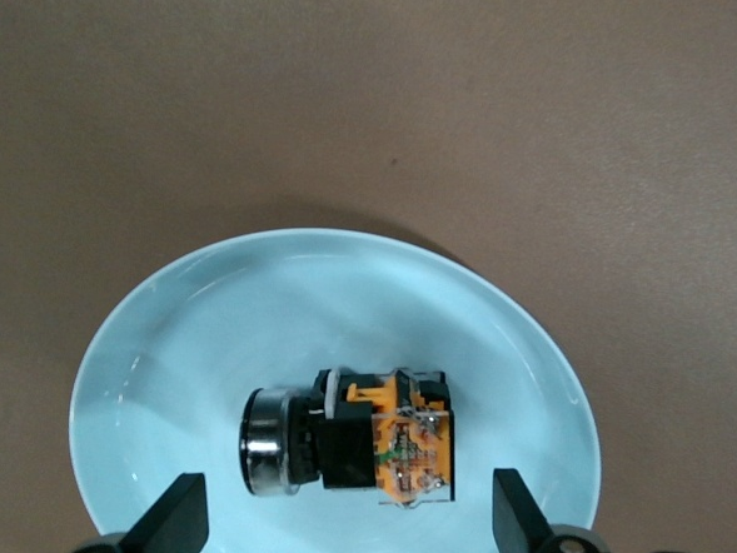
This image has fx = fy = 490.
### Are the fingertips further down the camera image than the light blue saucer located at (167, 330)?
yes

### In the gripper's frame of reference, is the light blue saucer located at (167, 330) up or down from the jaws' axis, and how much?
up 0.050 m

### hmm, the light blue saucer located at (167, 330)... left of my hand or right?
left

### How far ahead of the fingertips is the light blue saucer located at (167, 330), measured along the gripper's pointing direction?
0.012 m

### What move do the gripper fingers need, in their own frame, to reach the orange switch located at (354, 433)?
right 0.002 m, up 0.022 m, back 0.014 m

